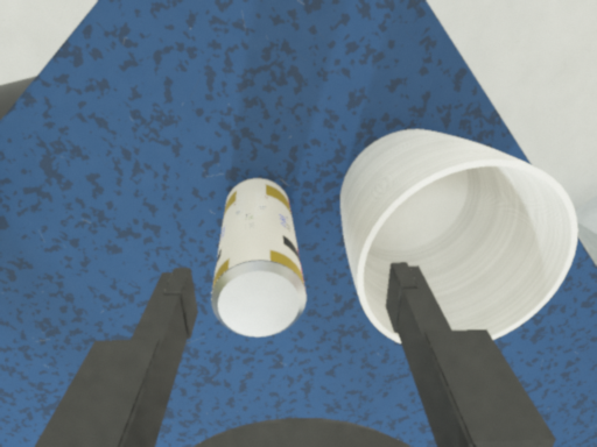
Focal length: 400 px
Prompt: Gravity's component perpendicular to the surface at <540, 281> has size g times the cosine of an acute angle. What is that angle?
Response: 89 deg.

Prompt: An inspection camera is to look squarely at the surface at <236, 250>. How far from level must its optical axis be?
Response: 0 deg.

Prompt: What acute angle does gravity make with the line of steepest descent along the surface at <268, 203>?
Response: 0 deg.

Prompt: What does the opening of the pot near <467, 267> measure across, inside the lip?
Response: 13.1 cm.

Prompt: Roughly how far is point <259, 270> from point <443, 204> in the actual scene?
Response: 21.0 cm.

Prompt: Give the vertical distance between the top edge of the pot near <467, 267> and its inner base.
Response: 11.2 cm.

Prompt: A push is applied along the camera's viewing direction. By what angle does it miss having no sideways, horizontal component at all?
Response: 27 deg.

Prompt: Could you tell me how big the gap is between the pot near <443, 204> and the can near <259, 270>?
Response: 3.3 cm.

